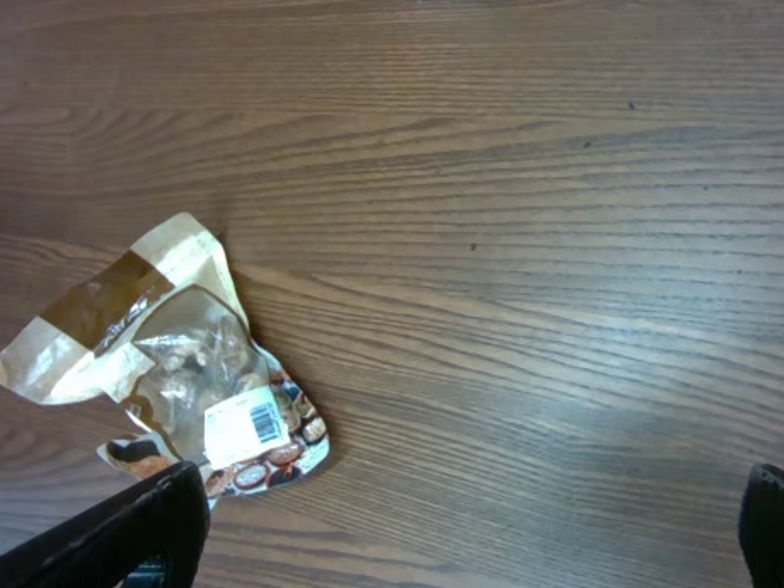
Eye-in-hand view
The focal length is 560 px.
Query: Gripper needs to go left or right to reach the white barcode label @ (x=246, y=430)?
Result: Left.
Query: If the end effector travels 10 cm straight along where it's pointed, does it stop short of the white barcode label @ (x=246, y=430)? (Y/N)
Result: Y.
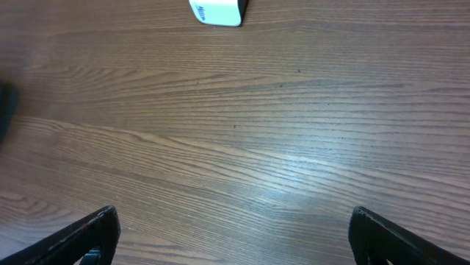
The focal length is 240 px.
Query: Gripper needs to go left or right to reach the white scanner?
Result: Left.
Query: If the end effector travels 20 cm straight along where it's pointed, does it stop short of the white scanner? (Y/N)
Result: Y.
